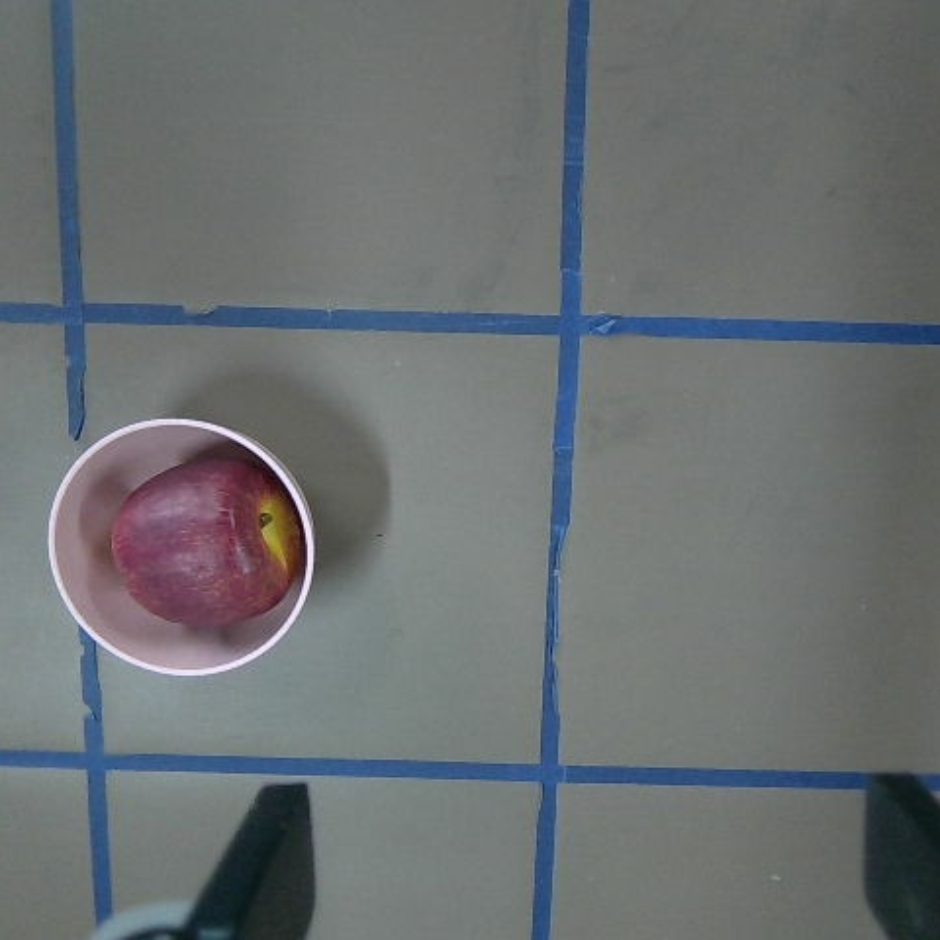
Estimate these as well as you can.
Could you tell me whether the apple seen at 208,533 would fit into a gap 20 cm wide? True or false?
true
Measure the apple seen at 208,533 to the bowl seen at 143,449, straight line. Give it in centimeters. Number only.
6.3
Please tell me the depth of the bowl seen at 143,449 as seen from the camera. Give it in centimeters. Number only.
43.5
